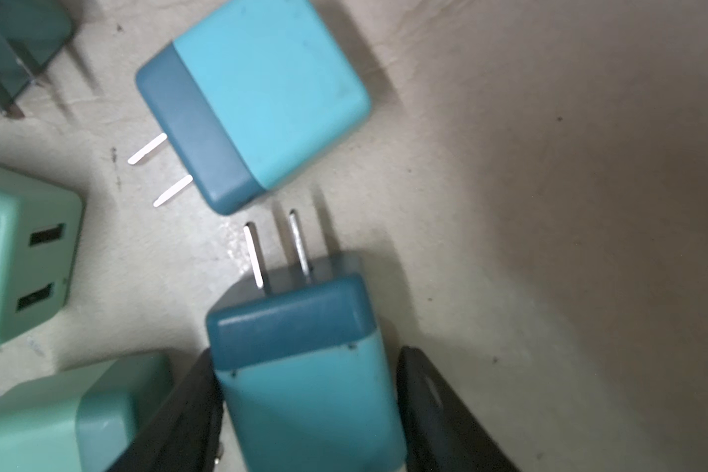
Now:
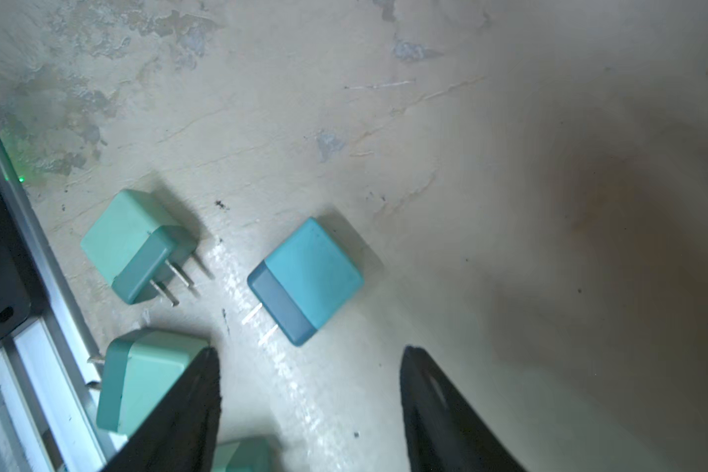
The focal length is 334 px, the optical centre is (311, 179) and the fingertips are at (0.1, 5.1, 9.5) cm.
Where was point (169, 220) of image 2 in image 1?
out of view
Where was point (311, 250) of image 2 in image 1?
[272, 26]
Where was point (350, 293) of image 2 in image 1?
[339, 126]
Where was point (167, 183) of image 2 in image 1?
out of view
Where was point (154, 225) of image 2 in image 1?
out of view
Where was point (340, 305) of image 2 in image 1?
[316, 153]
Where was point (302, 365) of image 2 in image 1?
[229, 248]
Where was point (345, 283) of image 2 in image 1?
[332, 102]
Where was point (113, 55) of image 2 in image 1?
out of view
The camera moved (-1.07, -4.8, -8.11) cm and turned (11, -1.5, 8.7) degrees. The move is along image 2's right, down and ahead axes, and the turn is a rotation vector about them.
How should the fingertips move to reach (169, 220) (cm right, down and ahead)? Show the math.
Same point in image 1: out of view, so can't triangulate
Depth ≈ 19.0 cm
Right of the camera = (x - centre x) * depth / focal length = (169 - 311) * 19.0 / 334 = -8.1 cm
Down from the camera = (y - centre y) * depth / focal length = (220 - 179) * 19.0 / 334 = 2.3 cm
Offset = (right, down, depth) - fingertips = (-8.1, 2.3, 19.0) - (0.1, 5.1, 9.5) = (-8.2, -2.8, 9.5) cm
If I closed now, would that point be between the fingertips? no
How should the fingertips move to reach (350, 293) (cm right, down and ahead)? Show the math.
Same point in image 1: (339, 126)
Lens distortion: small, but non-square pixels can throw off triangulation
Depth ≈ 15.8 cm
Right of the camera ≈ 1.8 cm
Down from the camera ≈ 5.0 cm
Offset = (right, down, depth) - fingertips = (1.8, 5.0, 15.8) - (0.1, 5.1, 9.5) = (1.7, -0.1, 6.3) cm
If I closed now, would that point be between the fingertips? no
